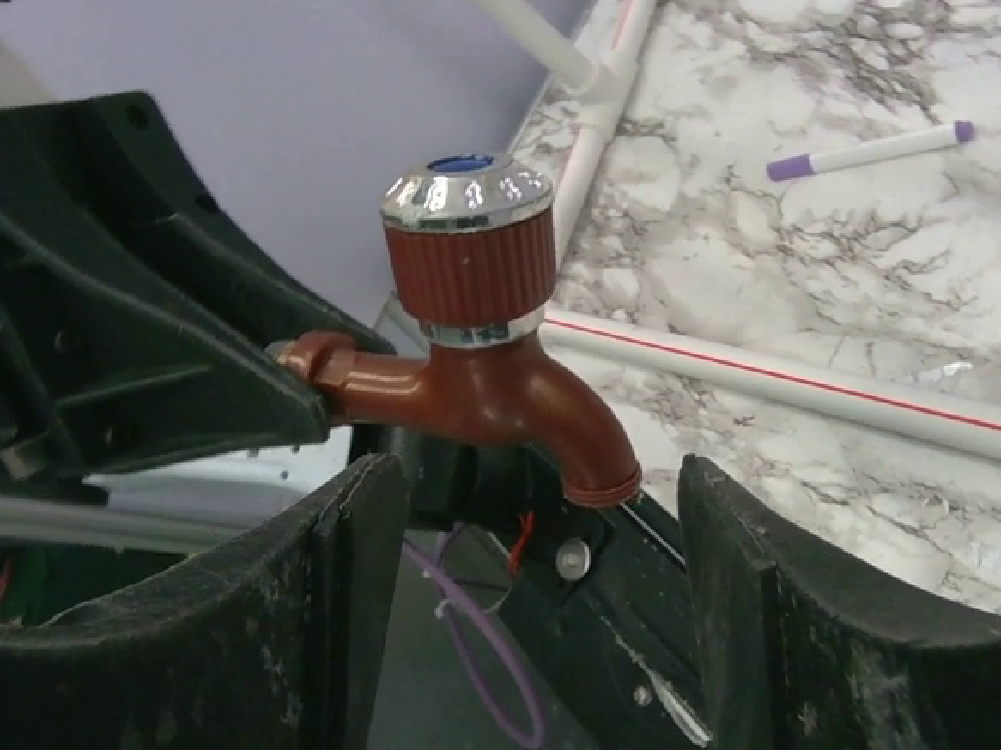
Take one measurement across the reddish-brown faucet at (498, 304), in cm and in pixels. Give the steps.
Actual size ≈ 6.5 cm
Edge pixels: (453, 437), (542, 178)
Apparent size = √((542 - 453)² + (437 - 178)²) = 274 px
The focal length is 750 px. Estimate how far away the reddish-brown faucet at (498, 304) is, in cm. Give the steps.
Distance = focal length × actual size / apparent size = 750 × 6.5 / 274 = 17.8 cm
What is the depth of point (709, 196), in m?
0.53
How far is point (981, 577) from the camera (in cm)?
35.4
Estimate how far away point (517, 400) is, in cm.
17.2
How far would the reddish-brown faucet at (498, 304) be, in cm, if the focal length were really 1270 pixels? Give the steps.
Distance = focal length × actual size / apparent size = 1270 × 6.5 / 274 = 30.1 cm
